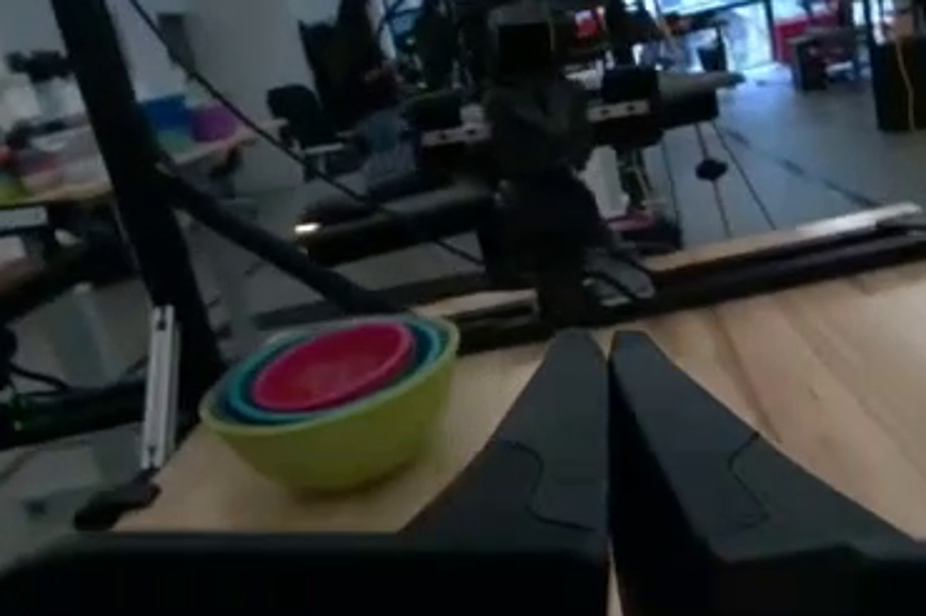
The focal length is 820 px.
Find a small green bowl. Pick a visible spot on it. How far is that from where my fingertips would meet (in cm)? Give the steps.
Where the fingertips would meet: pixel (597, 362), depth ≈ 10.9 cm
Small green bowl: pixel (341, 449), depth ≈ 52.1 cm
Ahead = object depth − fingertip depth = 52.1 − 10.9 = 41.2 cm
Right of the fingertips ≈ -12.4 cm
Down from the fingertips ≈ 12.6 cm
Distance = √(ahead² + right² + down²) = √(41.2² + (-12.4)² + 12.6²) = 44.8 cm
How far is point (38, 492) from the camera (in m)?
2.832
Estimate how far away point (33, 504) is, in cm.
274.9
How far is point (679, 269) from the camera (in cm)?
81.3
